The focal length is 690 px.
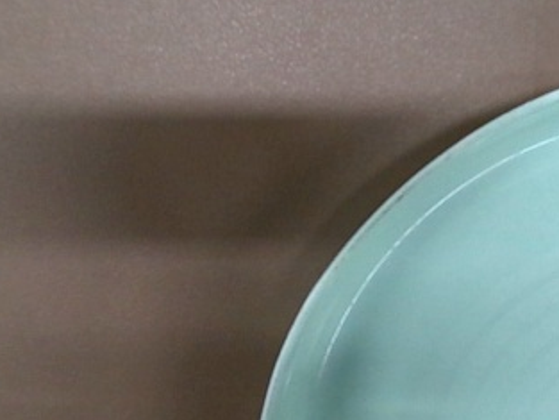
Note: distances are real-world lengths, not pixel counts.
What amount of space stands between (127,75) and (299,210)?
46 mm

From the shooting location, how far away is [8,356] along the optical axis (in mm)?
157

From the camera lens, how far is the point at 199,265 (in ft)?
0.505

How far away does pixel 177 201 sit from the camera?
5.96 inches

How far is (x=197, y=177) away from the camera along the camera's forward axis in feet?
0.493

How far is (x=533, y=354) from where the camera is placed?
0.518 ft

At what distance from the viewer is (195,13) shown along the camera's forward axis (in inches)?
5.66

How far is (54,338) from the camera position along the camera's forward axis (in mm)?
157

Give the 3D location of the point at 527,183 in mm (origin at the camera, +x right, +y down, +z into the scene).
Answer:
(54, -6, 150)

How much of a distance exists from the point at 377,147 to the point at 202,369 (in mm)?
64

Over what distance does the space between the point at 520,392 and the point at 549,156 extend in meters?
0.055

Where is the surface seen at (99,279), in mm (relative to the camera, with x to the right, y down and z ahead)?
(-40, 16, 154)

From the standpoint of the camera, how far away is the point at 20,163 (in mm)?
149

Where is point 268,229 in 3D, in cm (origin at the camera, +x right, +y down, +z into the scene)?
(-0.2, 0.4, 15.3)

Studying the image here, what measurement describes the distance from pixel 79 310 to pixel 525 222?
10.1 cm

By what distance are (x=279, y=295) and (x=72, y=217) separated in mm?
49

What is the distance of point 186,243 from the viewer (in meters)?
0.153

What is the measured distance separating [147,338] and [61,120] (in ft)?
0.170
